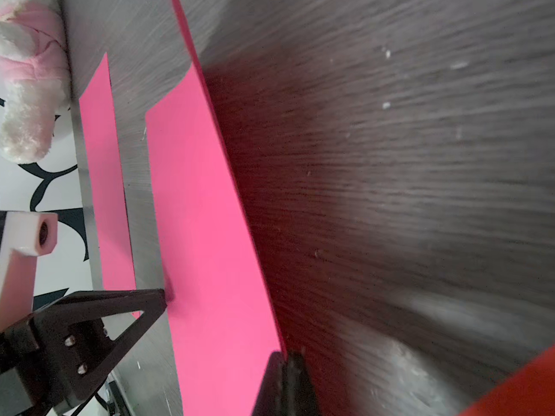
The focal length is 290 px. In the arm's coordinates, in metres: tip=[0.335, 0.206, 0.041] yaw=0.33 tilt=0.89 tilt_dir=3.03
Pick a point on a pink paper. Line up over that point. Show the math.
Pink paper: at (95, 100)
Going straight down, the gripper lands at: (347, 334)
Gap right in the picture ≈ -0.404 m
Gap up in the picture ≈ 0.139 m
Picture right, in the arm's axes = (cos(yaw), sin(yaw)) = (cos(0.33), sin(0.33)) = (0.946, 0.324)
Picture up, in the arm's axes = (-sin(yaw), cos(yaw)) = (-0.324, 0.946)
Move = gap right * picture right + gap up * picture up = -0.404 * (0.946, 0.324) + 0.139 * (-0.324, 0.946) = (-0.427, 0.001) m
Goal = tip + move = (0.335, 0.206) + (-0.427, 0.001) = (-0.092, 0.207) m
Distance to move = sqrt((-0.427)^2 + 0.001^2) = 0.427 m
Lined up before moving (within 0.02 m)? 0.427 >= 0.02, so no
